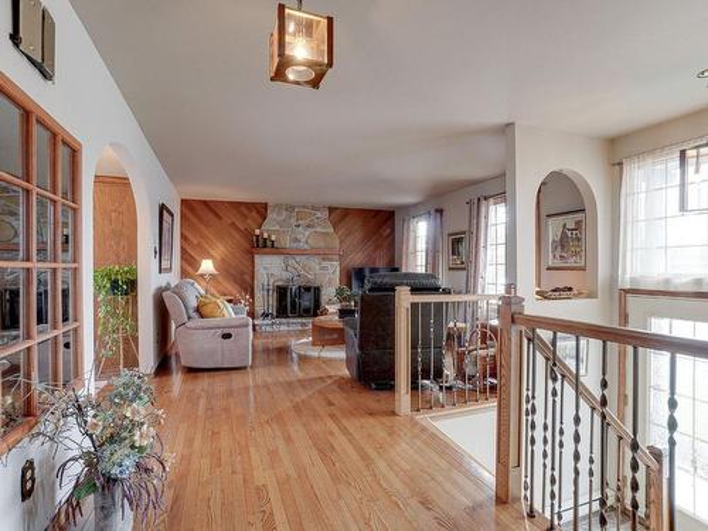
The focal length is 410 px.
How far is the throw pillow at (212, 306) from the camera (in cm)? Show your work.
Edge pixels: (196, 306), (226, 306)
True size: about 35.2 cm
Apparent size = 226 - 196 = 30 px
Depth = focal length * true size / apparent size = 410 * 35.2 / 30 = 481.1 cm
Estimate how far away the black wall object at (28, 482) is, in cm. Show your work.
Edge pixels: (27, 459), (27, 500)
True size: about 16.2 cm
Apparent size = 500 - 459 = 41 px
Depth = focal length * true size / apparent size = 410 * 16.2 / 41 = 162.0 cm
